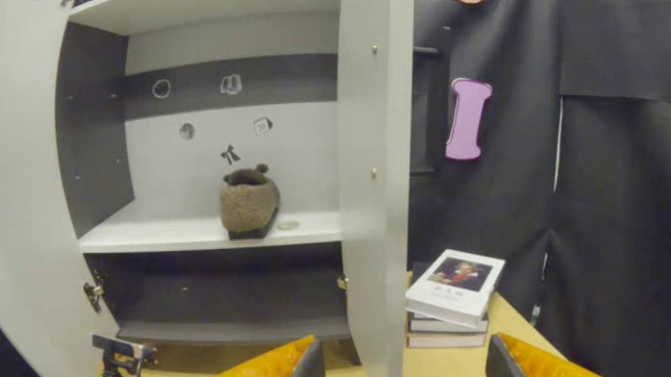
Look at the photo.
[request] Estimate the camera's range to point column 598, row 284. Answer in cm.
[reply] Depth: 76.4 centimeters.
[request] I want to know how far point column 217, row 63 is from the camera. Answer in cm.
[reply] The camera is 65.0 centimeters from point column 217, row 63.
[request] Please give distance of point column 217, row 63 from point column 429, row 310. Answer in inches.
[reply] The distance is about 29.9 inches.
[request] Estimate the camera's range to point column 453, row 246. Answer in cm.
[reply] Estimated at 104.6 centimeters.
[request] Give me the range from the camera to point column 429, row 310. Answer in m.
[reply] Approximately 0.632 meters.
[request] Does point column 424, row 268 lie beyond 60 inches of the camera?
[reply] no
